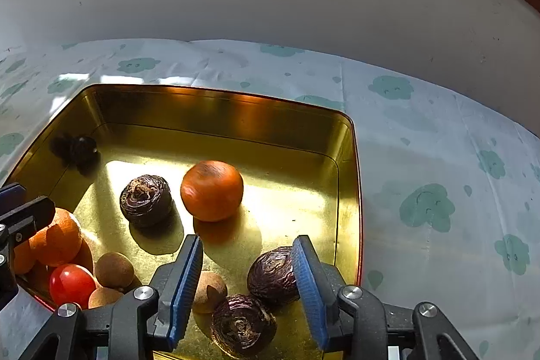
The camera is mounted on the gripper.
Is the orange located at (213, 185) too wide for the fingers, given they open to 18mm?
yes
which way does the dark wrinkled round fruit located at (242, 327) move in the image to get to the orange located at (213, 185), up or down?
up
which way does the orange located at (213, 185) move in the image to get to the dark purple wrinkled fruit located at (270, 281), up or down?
down
